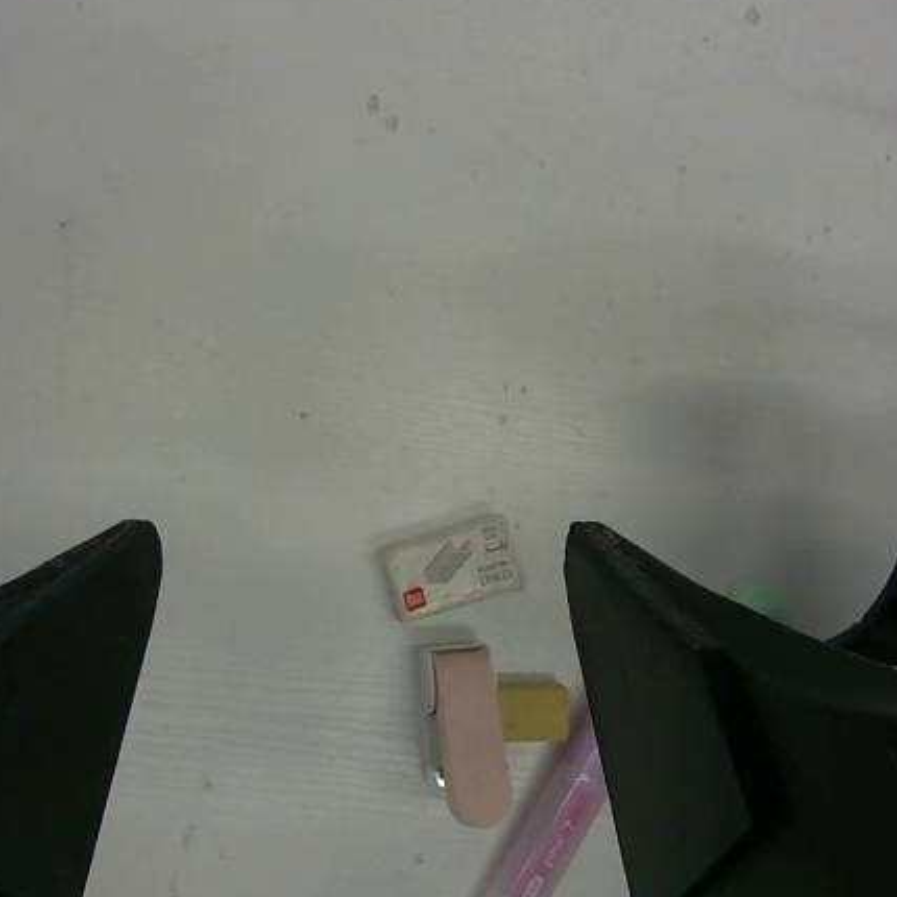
The width of the labelled eraser near x=457, y=566 is 3.1 centimeters.
The depth of the labelled eraser near x=457, y=566 is 32.8 centimeters.
The object referred to as the labelled eraser near x=457, y=566 is roughly 5.2 centimeters long.
